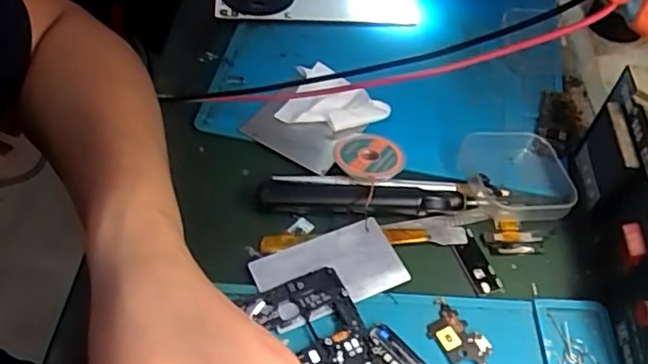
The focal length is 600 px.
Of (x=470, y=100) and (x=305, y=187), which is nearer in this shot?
(x=305, y=187)

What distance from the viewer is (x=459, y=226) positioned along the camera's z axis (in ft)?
1.184

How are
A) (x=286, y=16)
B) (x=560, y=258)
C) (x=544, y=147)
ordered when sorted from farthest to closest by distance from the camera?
(x=286, y=16) → (x=544, y=147) → (x=560, y=258)

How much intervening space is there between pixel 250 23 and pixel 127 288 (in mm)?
295

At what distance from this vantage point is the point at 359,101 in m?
0.400

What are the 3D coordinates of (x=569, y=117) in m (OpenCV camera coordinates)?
(0.173, -0.045, 0.419)

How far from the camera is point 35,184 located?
124.2 cm

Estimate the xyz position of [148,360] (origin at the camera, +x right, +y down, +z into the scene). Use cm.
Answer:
(-6.0, 6.1, 20.4)

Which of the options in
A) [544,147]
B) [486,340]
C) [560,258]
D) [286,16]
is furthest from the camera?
[286,16]

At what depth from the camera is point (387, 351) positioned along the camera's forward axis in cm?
30.2

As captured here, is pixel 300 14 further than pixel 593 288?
Yes

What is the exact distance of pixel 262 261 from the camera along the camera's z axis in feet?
1.097

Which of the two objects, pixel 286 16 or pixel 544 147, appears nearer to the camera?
pixel 544 147

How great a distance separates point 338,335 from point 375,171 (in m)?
0.104

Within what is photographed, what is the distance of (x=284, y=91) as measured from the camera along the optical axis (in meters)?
0.367

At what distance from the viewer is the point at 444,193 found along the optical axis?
0.361 meters

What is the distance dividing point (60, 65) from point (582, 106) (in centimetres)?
35.7

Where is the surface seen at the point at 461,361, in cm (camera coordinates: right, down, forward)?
(7.1, 9.3, 30.7)

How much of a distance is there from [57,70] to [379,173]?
0.195 meters

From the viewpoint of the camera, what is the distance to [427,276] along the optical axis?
1.106 feet

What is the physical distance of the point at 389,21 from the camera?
482mm

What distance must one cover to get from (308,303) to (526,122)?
20.8 centimetres

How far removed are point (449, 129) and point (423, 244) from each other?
0.307 ft
